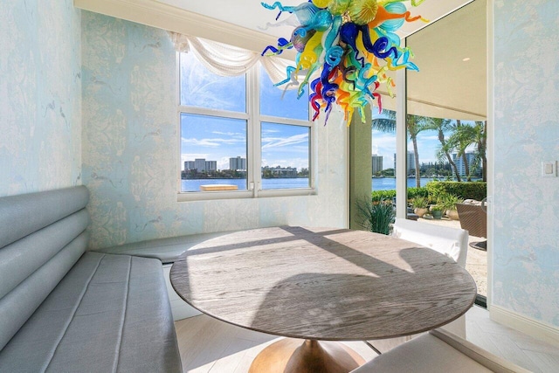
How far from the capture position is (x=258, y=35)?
8.66 ft

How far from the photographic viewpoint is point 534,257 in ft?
5.87

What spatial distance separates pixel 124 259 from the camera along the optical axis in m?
1.94

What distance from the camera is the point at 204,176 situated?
2859 mm

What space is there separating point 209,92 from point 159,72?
52cm

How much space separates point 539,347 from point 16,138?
3121 millimetres

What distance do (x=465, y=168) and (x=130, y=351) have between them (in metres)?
2.65

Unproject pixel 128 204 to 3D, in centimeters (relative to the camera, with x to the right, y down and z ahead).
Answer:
(-137, 17, 239)

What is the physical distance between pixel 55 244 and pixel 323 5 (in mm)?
1788

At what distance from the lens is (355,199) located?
12.0ft

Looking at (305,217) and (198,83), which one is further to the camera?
(305,217)

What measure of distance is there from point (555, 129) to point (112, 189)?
3.31 meters

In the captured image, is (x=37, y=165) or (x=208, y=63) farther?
(x=208, y=63)

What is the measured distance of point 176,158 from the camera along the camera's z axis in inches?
103

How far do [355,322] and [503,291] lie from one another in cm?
198

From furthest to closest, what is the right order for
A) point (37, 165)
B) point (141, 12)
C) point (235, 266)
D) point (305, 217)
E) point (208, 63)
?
point (305, 217)
point (208, 63)
point (141, 12)
point (37, 165)
point (235, 266)

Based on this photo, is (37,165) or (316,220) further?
(316,220)

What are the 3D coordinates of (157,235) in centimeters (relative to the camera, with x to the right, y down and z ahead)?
(-117, 47, 253)

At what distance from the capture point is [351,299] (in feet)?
2.67

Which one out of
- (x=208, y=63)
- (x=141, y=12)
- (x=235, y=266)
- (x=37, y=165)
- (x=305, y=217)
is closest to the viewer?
(x=235, y=266)

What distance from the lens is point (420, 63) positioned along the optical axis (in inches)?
106

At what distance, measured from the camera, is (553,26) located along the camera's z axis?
168cm

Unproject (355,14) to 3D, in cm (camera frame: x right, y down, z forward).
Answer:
(35, -79, 121)
